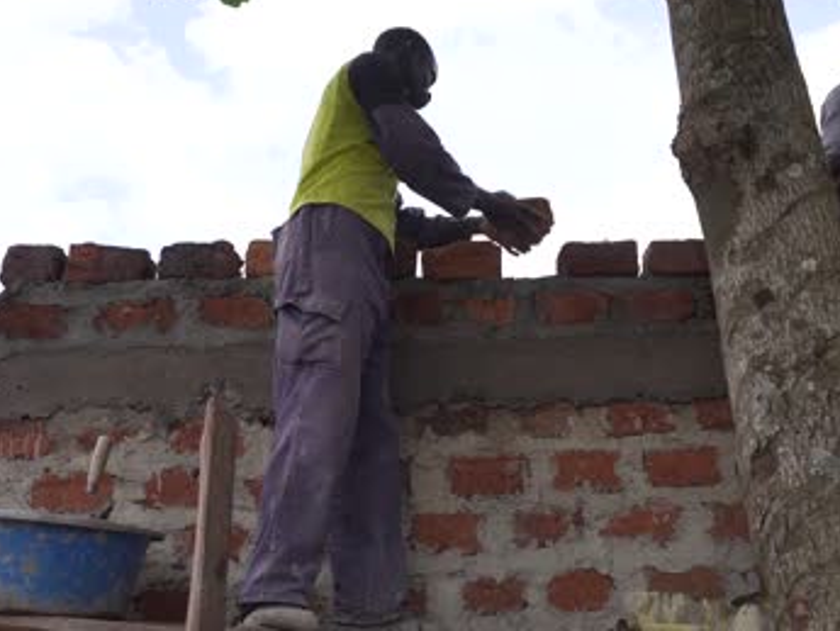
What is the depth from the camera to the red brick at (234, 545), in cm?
252.3
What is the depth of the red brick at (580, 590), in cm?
245.3
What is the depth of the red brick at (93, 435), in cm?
258.8
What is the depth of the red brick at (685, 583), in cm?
245.7
